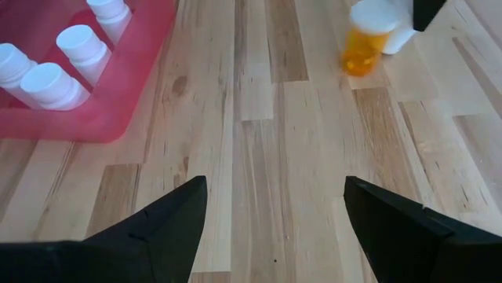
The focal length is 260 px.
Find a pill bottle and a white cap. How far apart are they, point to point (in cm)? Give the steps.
Pill bottle: at (375, 18), depth ~ 24.1 cm
White cap: at (79, 43), depth ~ 24.9 cm
Gap across the image ~ 28.9 cm
Depth gap = 24.9 - 24.1 = 0.8 cm
Distance = sqrt(gap across the image**2 + depth gap**2) = sqrt(28.9**2 + 0.8**2) = 28.9 cm
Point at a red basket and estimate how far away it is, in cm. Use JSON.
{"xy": [34, 19], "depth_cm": 35.2}
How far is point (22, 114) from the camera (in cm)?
22.8
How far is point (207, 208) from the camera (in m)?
0.229
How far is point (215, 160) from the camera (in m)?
0.253
